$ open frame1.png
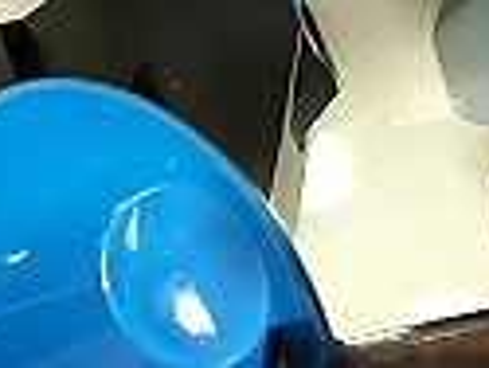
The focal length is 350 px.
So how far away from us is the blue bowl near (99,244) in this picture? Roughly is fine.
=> The blue bowl near (99,244) appears at a camera distance of 19 centimeters.
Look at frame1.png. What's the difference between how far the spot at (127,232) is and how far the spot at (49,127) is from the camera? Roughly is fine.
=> The range offset of the spot at (127,232) beyond the spot at (49,127) is 3 centimeters.
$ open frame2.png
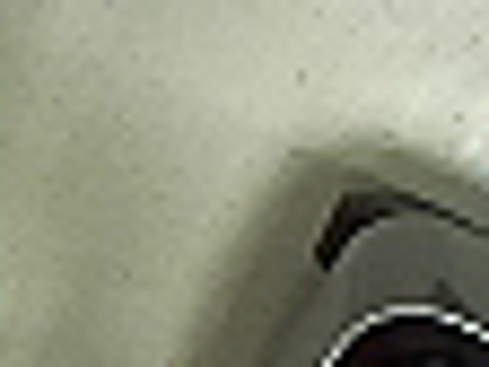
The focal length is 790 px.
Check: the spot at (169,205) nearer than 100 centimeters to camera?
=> yes
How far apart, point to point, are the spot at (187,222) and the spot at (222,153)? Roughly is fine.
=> The Euclidean distance from the spot at (187,222) to the spot at (222,153) measures 8 centimeters.
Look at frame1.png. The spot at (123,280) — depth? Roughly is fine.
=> The depth of the spot at (123,280) is 19 centimeters.
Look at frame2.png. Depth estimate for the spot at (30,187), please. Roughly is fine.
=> From where the picture was taken, the spot at (30,187) is about 78 centimeters away.
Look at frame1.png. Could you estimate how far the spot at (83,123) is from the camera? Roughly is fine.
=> Relative to the camera, the spot at (83,123) sits at a depth of 15 centimeters.
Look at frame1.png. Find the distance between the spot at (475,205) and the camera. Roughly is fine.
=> The spot at (475,205) sits 69 centimeters from the camera.
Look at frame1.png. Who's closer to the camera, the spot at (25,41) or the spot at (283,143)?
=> Of the spot at (25,41) and the spot at (283,143), the shallower in depth is the spot at (283,143).
